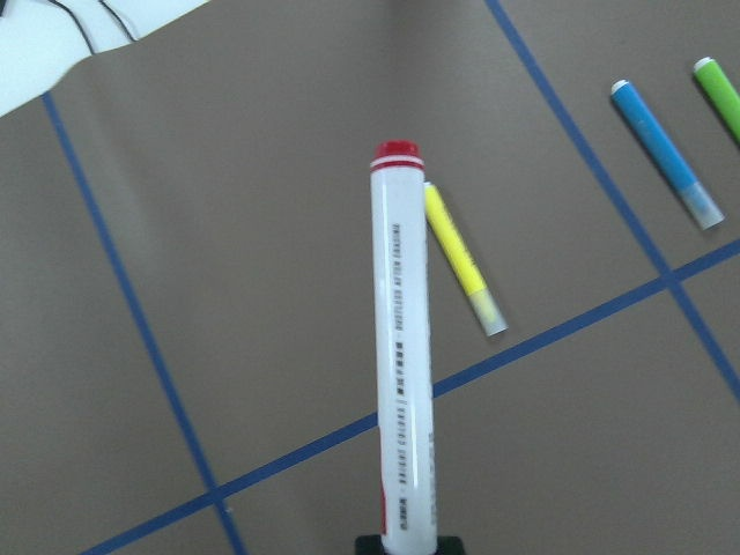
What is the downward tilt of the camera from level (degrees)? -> 79 deg
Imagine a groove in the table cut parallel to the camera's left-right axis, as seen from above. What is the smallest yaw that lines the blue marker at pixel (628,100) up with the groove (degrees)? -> 61 deg
